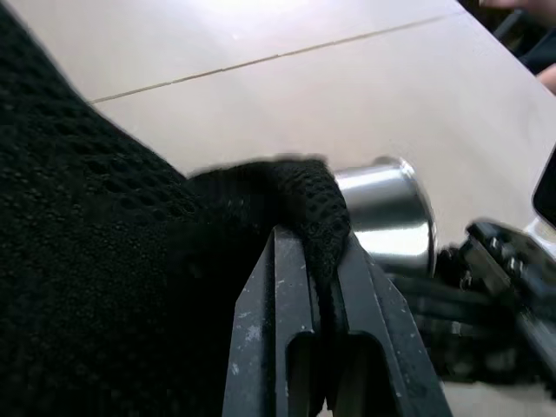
**How far is the metal cup at pixel (387, 213) from where the picture was taken?**
approximately 113 millimetres

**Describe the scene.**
A gripper's dark jaws are pinching a piece of black mesh fabric that fills much of the left side of the view. Behind it, a shiny metal cup lies on its side on a pale surface with a thin seam. Blurry black mechanical parts are visible at the right.

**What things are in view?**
Black mesh fabric, gripper jaws, metal cup, pale surface, black mechanical parts

**From the surface at (303, 186), how far is the surface at (28, 141)?**
approximately 69 millimetres

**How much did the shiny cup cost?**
I can't tell its price from a photo.

**Straight-line distance, the point at pixel (105, 261) to the metal cup at pixel (387, 213)?**
approximately 84 millimetres

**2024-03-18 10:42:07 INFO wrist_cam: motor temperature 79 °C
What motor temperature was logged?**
79 °C

